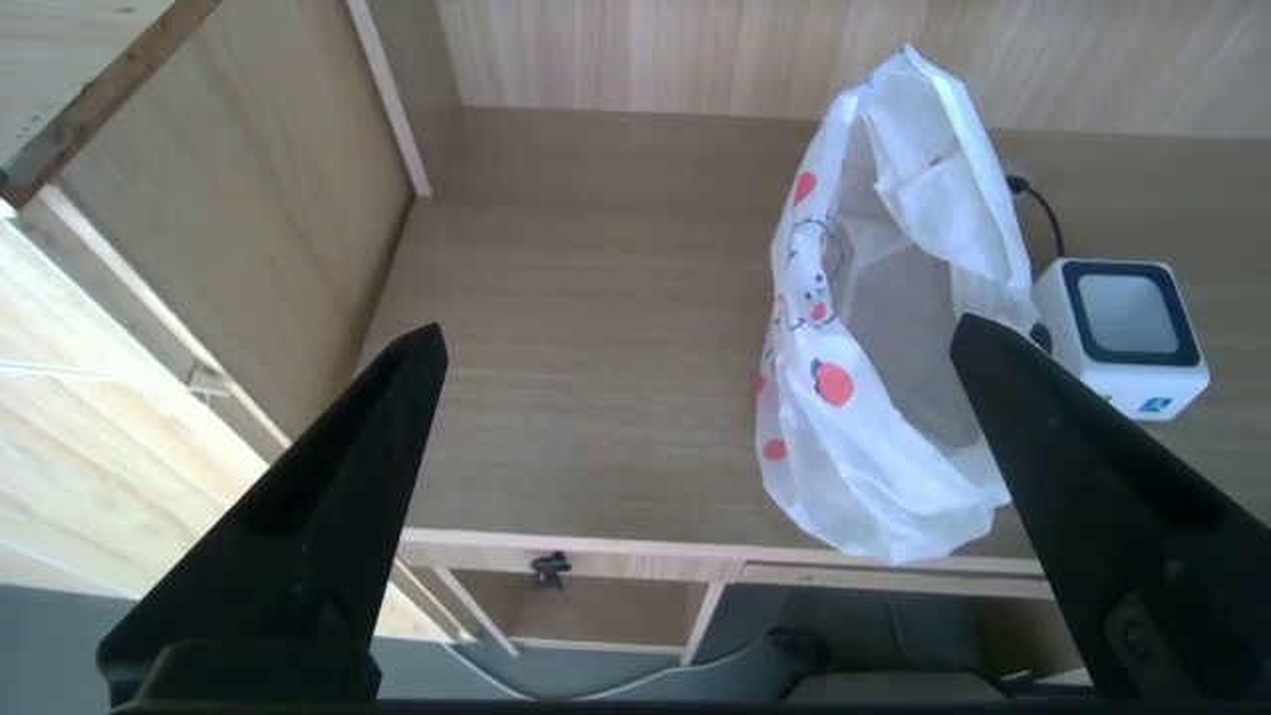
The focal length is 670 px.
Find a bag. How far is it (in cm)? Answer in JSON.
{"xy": [886, 340], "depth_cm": 54.6}
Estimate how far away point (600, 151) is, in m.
0.68
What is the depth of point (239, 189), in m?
0.41
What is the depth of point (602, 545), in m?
0.46
